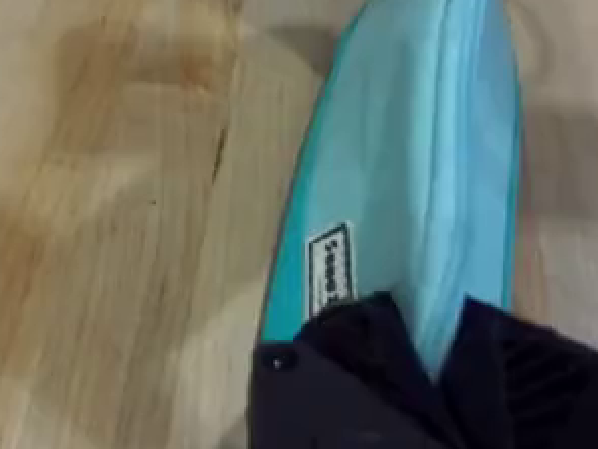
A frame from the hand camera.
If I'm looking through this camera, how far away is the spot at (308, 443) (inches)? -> 4.7 in.
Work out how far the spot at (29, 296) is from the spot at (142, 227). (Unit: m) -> 0.050 m.
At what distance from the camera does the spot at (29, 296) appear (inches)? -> 9.8 in.
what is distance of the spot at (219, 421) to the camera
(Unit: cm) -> 23.8 cm.
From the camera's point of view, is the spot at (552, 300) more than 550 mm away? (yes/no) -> No.
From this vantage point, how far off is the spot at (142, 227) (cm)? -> 27.6 cm.
